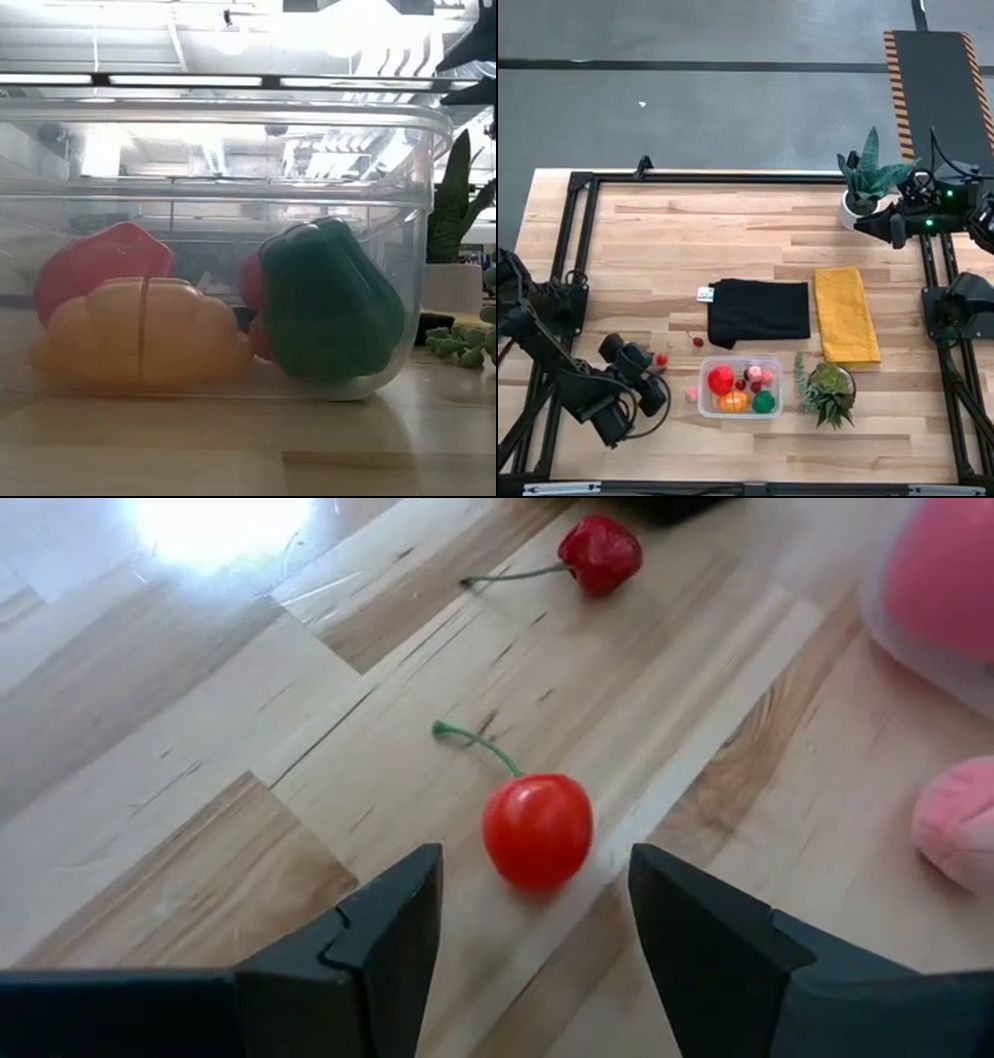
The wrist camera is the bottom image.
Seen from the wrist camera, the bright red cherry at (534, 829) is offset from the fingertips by 0.3cm left.
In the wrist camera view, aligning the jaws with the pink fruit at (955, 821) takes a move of 8.9cm right and 1.0cm up.
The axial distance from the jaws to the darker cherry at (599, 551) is 5.7cm.
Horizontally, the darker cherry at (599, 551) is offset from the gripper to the right.
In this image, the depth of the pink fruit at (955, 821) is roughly 10.9cm.
